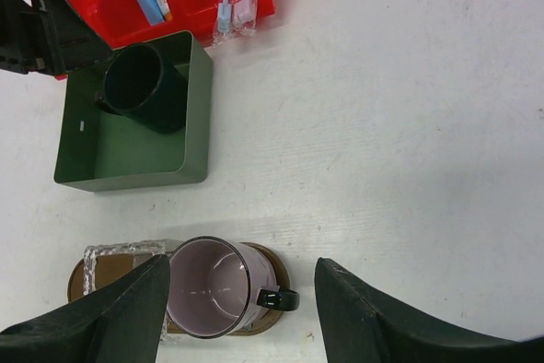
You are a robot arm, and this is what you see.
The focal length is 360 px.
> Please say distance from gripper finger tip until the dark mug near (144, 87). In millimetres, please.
413 millimetres away.
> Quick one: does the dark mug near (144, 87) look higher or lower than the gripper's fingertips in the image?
In the image, the dark mug near (144, 87) appears higher than the gripper's fingertips.
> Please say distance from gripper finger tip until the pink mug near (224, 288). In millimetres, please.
260 millimetres away.
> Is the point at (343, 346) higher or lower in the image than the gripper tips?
The point at (343, 346) is lower in the image.
